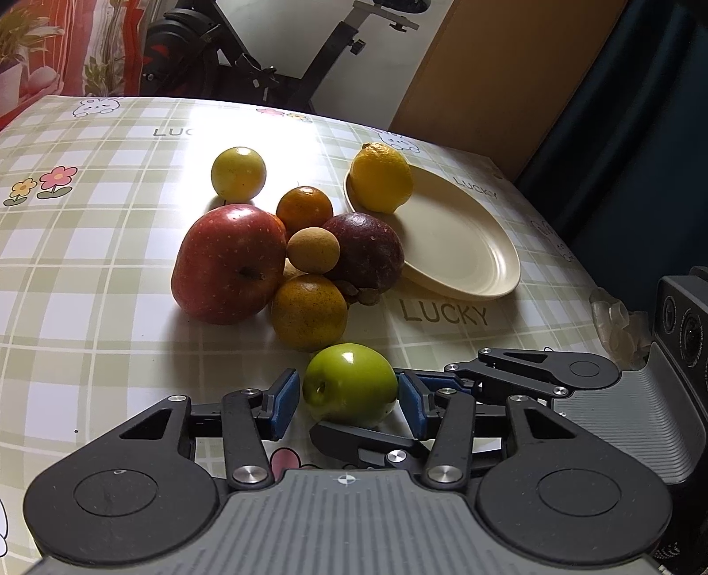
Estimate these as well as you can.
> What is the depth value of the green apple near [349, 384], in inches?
Approx. 5.3 inches
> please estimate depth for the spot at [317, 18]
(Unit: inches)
Approx. 36.0 inches
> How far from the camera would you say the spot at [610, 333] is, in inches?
Approx. 12.9 inches
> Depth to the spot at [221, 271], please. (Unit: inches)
Approx. 5.9 inches
